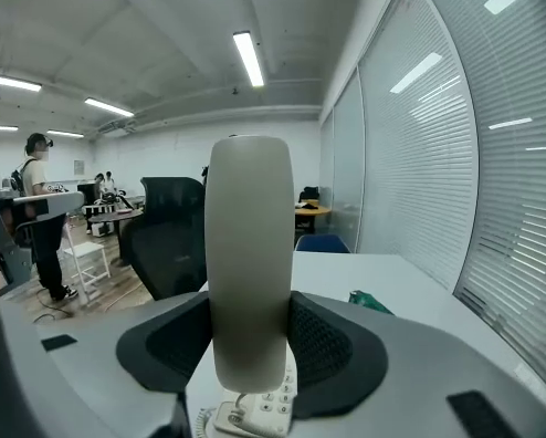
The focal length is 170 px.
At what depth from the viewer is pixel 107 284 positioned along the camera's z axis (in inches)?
53.89

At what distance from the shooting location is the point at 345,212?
6.743 feet

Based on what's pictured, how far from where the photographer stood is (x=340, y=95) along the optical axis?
76.33 inches

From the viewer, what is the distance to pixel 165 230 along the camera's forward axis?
21.59 inches

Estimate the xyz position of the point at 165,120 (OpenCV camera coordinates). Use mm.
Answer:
(-2696, -2545, 3344)

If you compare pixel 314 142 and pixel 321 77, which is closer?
pixel 321 77

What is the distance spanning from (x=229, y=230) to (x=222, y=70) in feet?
14.192

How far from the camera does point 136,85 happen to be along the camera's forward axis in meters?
2.506

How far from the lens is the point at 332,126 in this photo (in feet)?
8.375

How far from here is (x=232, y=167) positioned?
0.261 feet

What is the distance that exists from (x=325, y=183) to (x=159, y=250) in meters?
3.190

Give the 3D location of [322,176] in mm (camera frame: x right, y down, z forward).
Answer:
(1082, -918, 3560)

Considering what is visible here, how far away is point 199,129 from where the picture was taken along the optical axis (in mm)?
3790

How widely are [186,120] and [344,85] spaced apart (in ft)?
11.604

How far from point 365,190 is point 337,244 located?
29.51 inches

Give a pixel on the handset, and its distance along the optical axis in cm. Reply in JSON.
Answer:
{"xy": [249, 244], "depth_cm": 8.2}

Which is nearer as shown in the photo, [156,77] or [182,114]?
[156,77]
